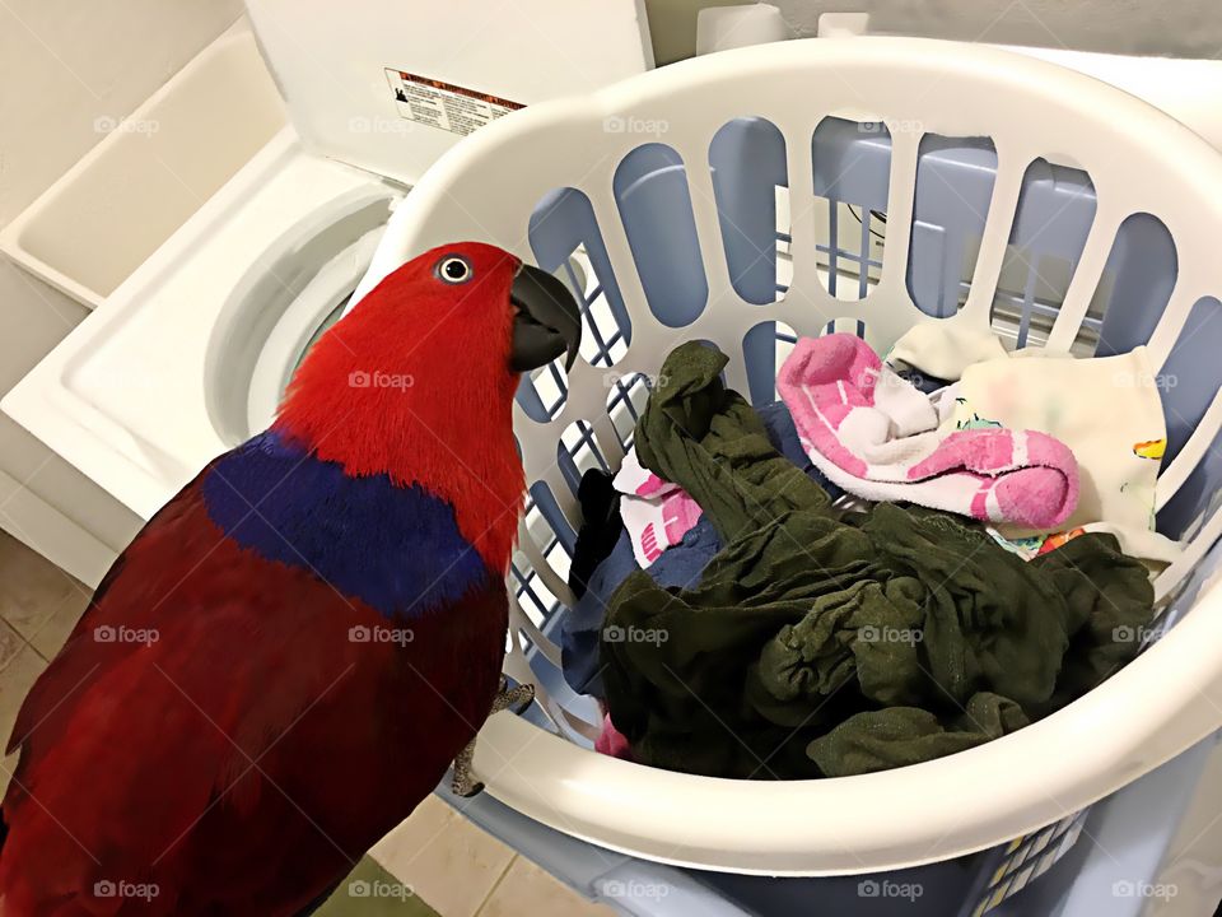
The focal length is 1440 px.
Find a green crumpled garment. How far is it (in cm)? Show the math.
Position in the image: (842, 614)
Edge pixels: (628, 580), (1120, 664)
Size in pixels = sqrt((1120 - 628)^2 + (664 - 580)^2) = 499 px
Real size: about 31.3 cm
Depth = focal length * real size / size in pixels = 1440 * 31.3 / 499 = 90.3 cm
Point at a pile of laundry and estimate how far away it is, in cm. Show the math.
Position in the image: (863, 553)
Edge pixels: (563, 645), (1158, 461)
Size in pixels = sqrt((1158 - 563)^2 + (645 - 461)^2) = 623 px
Real size: about 41.4 cm
Depth = focal length * real size / size in pixels = 1440 * 41.4 / 623 = 95.7 cm
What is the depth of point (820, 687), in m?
0.884
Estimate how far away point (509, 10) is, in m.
1.041
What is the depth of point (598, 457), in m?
1.181
